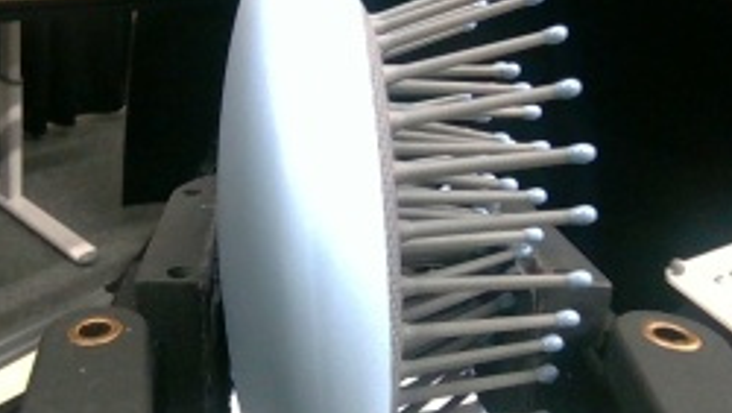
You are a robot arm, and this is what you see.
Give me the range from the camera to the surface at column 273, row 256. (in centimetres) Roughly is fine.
6 centimetres
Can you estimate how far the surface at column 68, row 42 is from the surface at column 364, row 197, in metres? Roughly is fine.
2.28 metres
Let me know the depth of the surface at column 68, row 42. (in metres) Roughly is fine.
2.03 metres
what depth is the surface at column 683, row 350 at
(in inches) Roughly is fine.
3 inches
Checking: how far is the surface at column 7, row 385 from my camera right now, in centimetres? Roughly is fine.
47 centimetres
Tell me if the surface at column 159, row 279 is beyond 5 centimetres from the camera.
yes
